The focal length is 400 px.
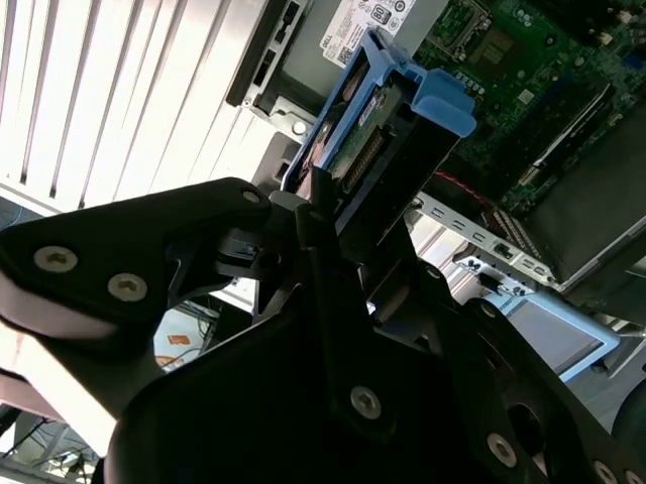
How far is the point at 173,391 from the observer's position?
6.0 centimetres

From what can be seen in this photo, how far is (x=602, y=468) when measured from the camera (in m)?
0.08

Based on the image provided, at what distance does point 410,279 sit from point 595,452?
0.06 m

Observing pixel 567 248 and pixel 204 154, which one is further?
pixel 204 154

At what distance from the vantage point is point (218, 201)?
0.10 meters

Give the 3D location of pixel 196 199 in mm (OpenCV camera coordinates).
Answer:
(-31, -10, 98)

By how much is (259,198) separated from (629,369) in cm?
216.3

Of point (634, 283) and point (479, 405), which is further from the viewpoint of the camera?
point (634, 283)

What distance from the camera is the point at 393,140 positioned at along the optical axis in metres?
0.12

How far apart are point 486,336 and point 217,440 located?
0.08 meters

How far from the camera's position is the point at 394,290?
12.5cm

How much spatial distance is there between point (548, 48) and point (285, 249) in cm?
41.3

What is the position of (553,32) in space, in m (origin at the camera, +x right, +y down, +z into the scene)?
(0.226, -0.202, 0.384)

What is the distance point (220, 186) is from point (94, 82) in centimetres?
45.4

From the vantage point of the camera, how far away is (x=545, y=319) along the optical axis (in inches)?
22.30

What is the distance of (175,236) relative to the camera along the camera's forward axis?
0.09m

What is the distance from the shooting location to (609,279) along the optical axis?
351 mm

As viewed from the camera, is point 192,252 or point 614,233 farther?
point 614,233

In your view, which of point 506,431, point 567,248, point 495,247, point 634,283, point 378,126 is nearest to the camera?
point 506,431

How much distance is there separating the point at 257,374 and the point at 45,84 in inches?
21.41

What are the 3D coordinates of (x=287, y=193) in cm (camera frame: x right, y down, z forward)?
(-1.1, -1.5, 13.1)

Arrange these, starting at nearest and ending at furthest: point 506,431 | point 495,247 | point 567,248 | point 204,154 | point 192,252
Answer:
point 506,431 → point 192,252 → point 495,247 → point 567,248 → point 204,154

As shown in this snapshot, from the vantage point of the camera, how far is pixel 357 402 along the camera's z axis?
0.07 m
